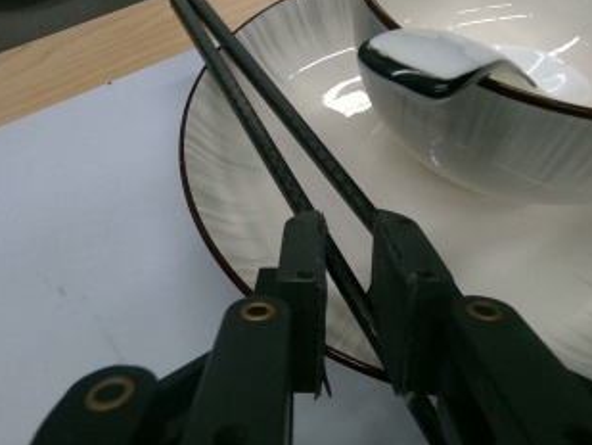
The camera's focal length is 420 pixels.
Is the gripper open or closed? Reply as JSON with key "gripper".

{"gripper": "open"}

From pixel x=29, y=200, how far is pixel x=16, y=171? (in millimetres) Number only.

19

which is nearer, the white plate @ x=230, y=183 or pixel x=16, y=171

white plate @ x=230, y=183

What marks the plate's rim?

A thin dark brown edge

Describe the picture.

A black gripper reaches toward a pair of dark chopsticks resting on a white plate, which also holds a bowl with a spoon in it.

